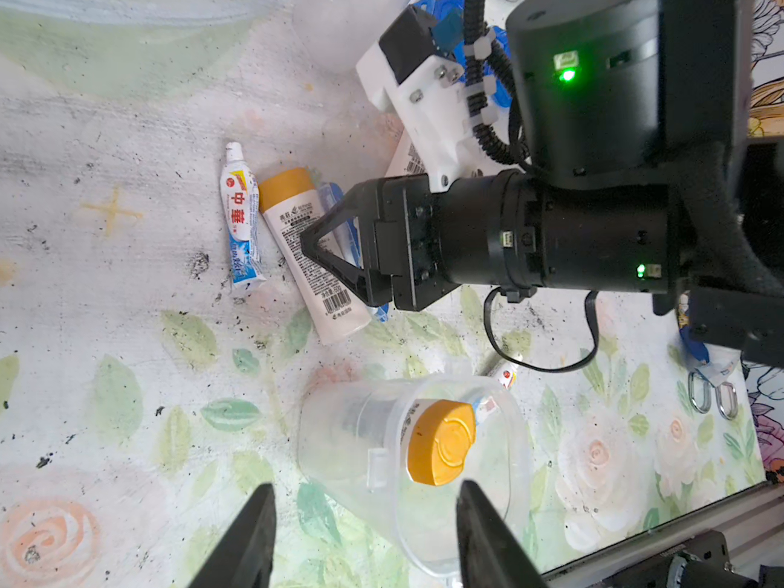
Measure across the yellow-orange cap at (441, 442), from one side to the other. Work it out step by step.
True size ~ 2.8 cm
Edges: (411, 436), (469, 449)
Apparent size = sqrt((469 - 411)**2 + (449 - 436)**2) = 59 px
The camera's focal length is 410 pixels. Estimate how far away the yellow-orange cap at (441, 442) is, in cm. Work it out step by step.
Depth = focal length * true size / apparent size = 410 * 2.8 / 59 = 19.5 cm
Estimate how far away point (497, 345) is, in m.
0.373
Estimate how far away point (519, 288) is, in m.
0.214
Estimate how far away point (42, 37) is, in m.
0.256
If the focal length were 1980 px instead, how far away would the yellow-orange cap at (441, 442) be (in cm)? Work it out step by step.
Depth = focal length * true size / apparent size = 1980 * 2.8 / 59 = 94.0 cm
